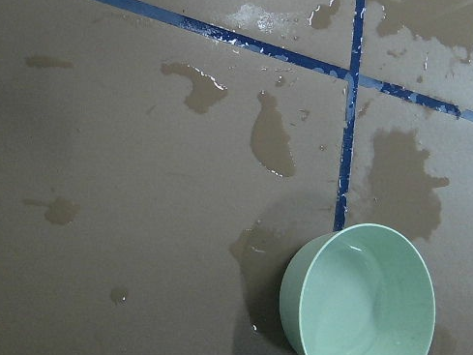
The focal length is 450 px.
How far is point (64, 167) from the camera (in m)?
0.290
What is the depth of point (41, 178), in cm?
28.4
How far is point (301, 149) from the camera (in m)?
0.359
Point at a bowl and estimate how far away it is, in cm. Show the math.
Position in the image: (357, 292)
Edges: (280, 292), (432, 292)
Size in pixels = 432 − 280 = 152 px
Actual size ≈ 11.8 cm
Depth = focal length × actual size / size in pixels = 450 × 11.8 / 152 = 34.9 cm
